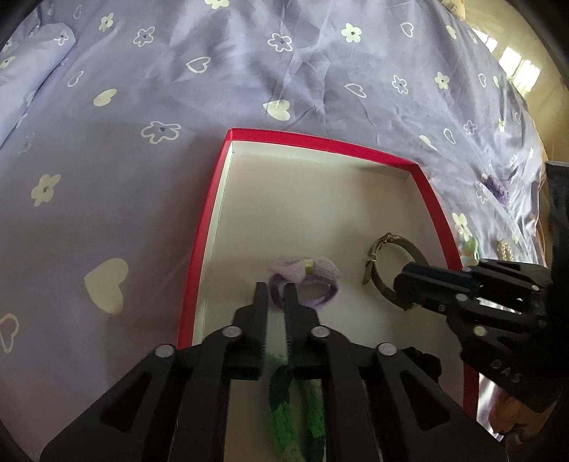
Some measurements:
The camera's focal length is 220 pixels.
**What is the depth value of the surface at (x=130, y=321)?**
Around 0.105m.

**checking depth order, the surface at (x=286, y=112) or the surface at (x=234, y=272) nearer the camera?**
The surface at (x=234, y=272).

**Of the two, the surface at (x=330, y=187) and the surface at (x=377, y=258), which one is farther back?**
The surface at (x=330, y=187).

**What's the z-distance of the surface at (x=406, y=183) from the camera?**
Around 0.214m.

